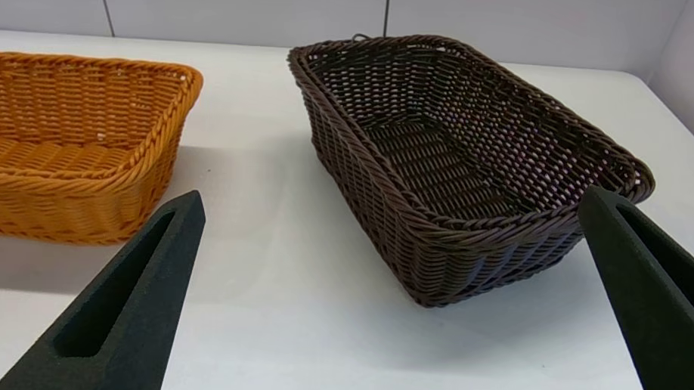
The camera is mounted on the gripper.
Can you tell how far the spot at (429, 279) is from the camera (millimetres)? about 301 millimetres
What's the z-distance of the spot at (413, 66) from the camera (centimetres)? about 50 centimetres
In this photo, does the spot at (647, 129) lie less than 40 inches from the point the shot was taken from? yes
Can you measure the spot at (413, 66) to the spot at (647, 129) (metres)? about 0.29 metres
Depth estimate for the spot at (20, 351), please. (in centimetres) about 29 centimetres
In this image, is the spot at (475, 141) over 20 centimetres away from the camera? yes
